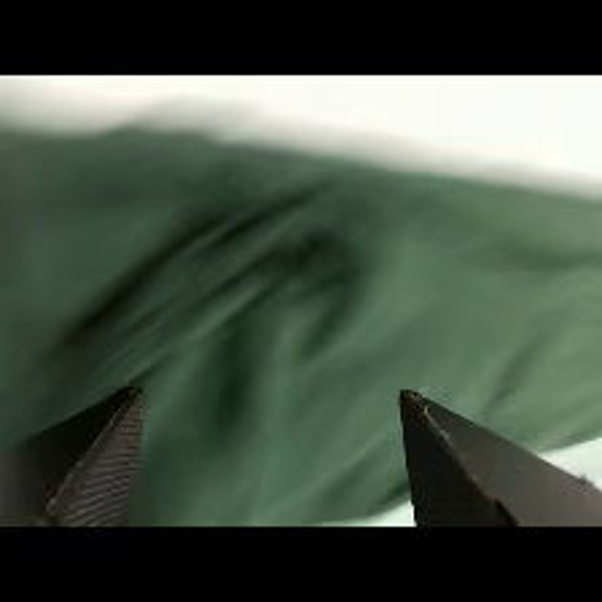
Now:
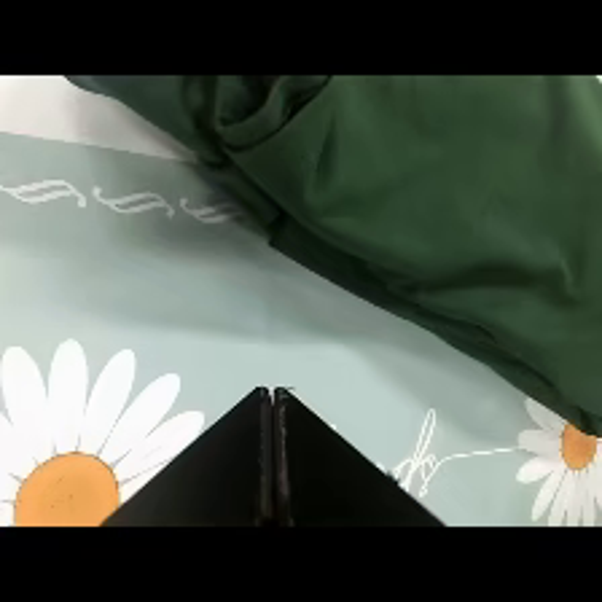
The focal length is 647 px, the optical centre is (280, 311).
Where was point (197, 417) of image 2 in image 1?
out of view
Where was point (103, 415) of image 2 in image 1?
out of view
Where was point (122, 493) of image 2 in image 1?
out of view
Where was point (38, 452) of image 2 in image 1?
out of view
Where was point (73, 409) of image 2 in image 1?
out of view
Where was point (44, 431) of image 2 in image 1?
out of view
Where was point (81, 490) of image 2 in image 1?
out of view
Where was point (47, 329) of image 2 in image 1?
out of view
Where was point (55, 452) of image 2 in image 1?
out of view
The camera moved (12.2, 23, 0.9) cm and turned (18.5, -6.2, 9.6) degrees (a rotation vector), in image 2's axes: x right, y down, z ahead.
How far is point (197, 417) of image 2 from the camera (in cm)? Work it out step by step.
Match in image 1: out of view, so can't triangulate
Estimated depth ~ 26.6 cm
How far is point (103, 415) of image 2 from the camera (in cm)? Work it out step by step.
Match in image 1: out of view, so can't triangulate
Estimated depth ~ 24.5 cm
